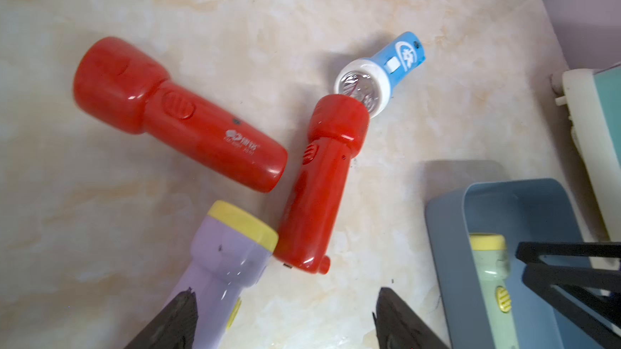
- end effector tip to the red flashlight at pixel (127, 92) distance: 0.123m
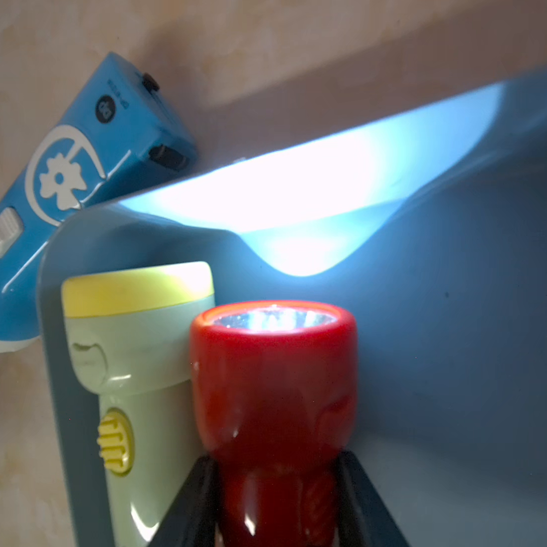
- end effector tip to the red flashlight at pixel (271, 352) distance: 0.041m
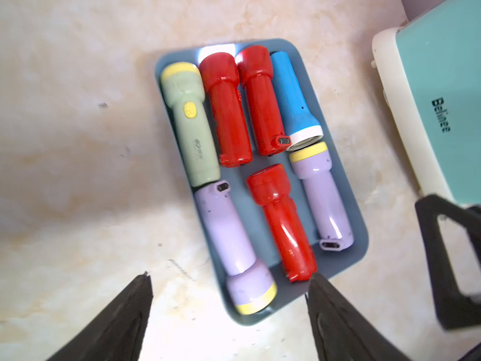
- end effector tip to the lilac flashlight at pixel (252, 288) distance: 0.107m
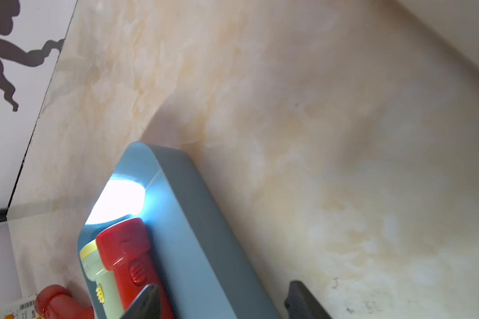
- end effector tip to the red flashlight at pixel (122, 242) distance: 0.152m
